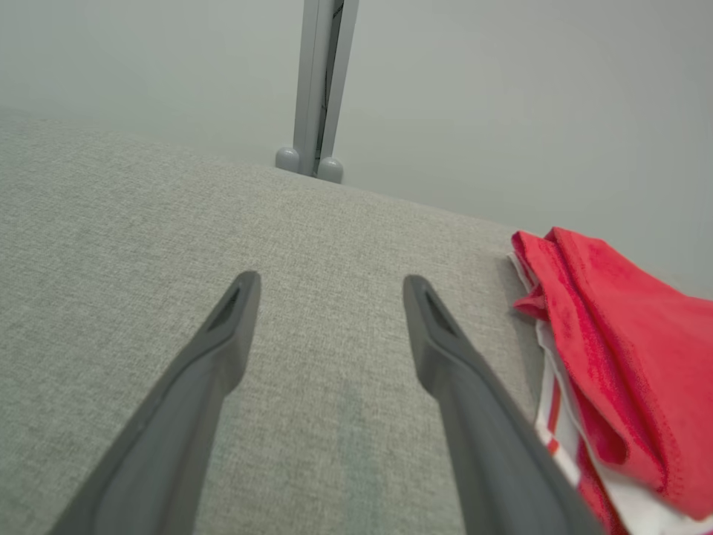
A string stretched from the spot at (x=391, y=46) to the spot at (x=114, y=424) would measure 480 mm.
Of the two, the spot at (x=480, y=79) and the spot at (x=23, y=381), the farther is the spot at (x=480, y=79).
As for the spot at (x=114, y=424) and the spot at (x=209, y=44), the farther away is the spot at (x=209, y=44).
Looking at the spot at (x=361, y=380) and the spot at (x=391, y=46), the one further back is the spot at (x=391, y=46).
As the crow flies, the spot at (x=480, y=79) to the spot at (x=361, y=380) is 437 mm.
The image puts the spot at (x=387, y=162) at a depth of 543 mm.
